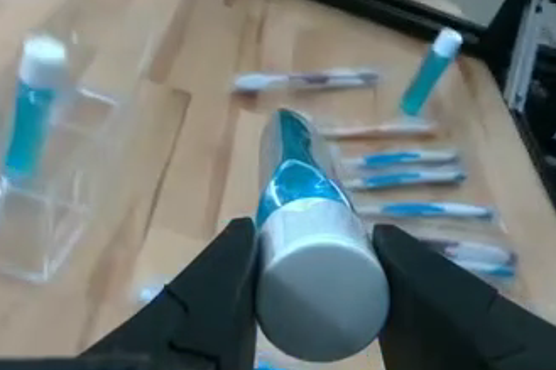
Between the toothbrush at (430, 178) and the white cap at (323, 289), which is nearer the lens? the white cap
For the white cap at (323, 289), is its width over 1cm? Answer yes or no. yes
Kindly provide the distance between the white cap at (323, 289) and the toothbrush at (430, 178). about 0.43m
